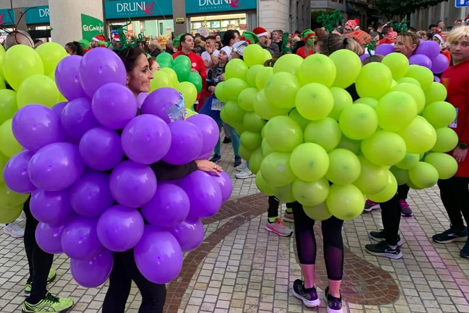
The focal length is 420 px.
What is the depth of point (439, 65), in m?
3.92
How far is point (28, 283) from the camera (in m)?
3.49
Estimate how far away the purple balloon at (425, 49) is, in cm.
393.0
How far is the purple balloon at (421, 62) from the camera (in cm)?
374.8
